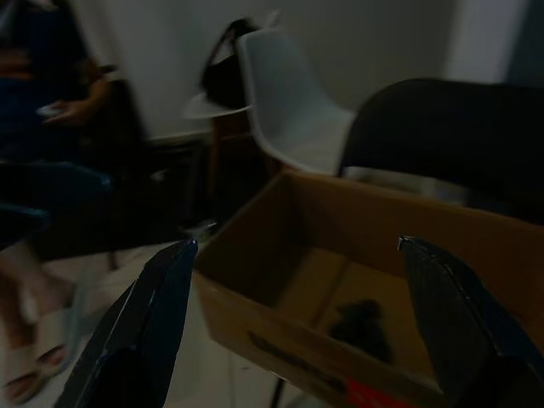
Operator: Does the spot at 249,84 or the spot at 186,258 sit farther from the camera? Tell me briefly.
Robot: The spot at 249,84 is more distant.
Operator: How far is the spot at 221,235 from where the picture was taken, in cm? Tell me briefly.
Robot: Estimated at 48.3cm.
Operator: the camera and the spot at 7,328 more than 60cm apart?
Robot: Yep
